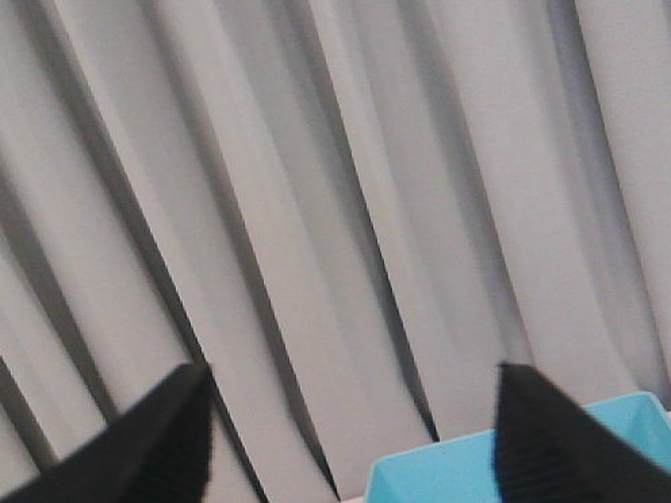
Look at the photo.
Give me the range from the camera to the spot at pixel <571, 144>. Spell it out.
sixty-three centimetres
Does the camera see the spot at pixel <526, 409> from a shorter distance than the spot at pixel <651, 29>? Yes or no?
yes
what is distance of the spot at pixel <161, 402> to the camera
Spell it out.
ten centimetres
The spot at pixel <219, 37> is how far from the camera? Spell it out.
sixty-one centimetres
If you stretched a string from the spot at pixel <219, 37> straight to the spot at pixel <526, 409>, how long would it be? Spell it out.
fifty-seven centimetres
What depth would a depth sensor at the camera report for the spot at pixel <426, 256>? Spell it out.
sixty-six centimetres
